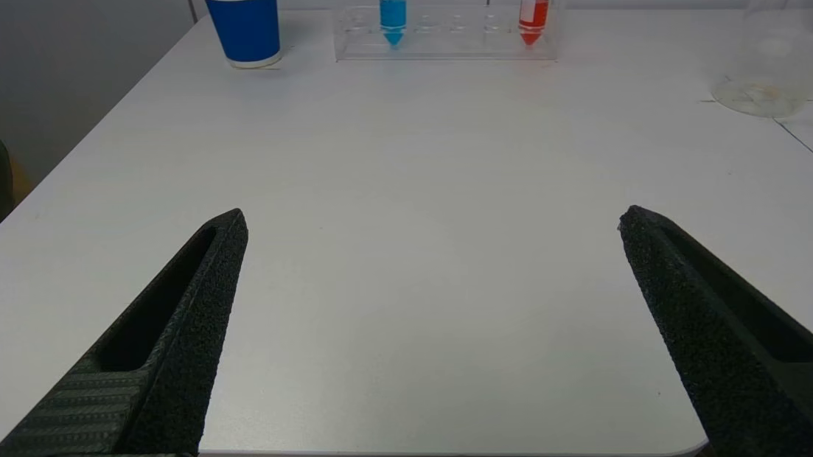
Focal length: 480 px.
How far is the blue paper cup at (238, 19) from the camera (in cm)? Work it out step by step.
Real size ≈ 6.4 cm
Opposite edges: (213, 21), (277, 17)
Size in the image = √((277 - 213)² + (21 - 17)²) = 64 px
Depth = focal length × real size / size in the image = 480 × 6.4 / 64 = 48.0 cm
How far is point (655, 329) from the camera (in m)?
0.255
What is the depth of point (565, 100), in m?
0.450
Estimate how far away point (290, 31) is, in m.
0.599
